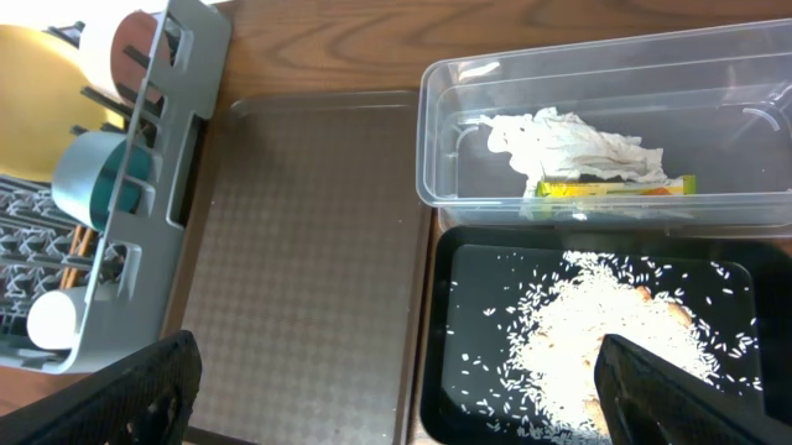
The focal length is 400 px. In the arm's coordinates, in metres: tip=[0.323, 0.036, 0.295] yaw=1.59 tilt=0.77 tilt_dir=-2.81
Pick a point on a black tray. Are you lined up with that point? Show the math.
Black tray: at (757, 263)
Spot straight below the gripper: (487, 349)
Offset right in the picture ~ 0.221 m
Offset up in the picture ~ 0.069 m
Picture right, in the arm's axes = (cos(yaw), sin(yaw)) = (cos(1.59), sin(1.59)) = (-0.019, 1.000)
Picture up, in the arm's axes = (-sin(yaw), cos(yaw)) = (-1.000, -0.019)
Move = offset right * picture right + offset up * picture up = 0.221 * (-0.019, 1.000) + 0.069 * (-1.000, -0.019) = (-0.073, 0.220) m
Goal = tip + move = (0.323, 0.036) + (-0.073, 0.220) = (0.250, 0.256) m
Distance to move = sqrt((-0.073)**2 + 0.220**2) = 0.232 m
Lined up (within 0.02 m)? 0.232 >= 0.02, so no
